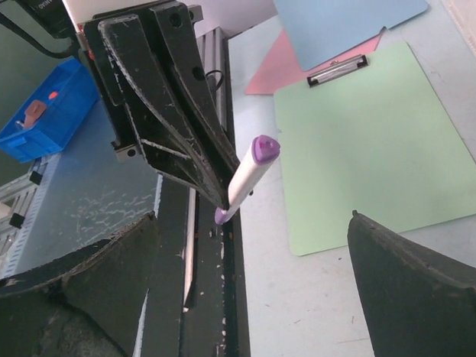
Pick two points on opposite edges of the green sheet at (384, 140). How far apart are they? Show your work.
Real size: about 21.7 cm
Edge pixels: (282, 167), (452, 124)
Size in the image = sqrt((452 - 282)^2 + (167 - 124)^2) = 175 px
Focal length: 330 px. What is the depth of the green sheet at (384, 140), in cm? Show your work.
Distance = focal length * real size / size in the image = 330 * 21.7 / 175 = 40.9 cm
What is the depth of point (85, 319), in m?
0.084
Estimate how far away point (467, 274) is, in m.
0.081
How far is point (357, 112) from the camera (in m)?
0.466
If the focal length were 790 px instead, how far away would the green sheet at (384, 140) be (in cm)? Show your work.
Distance = focal length * real size / size in the image = 790 * 21.7 / 175 = 98.0 cm
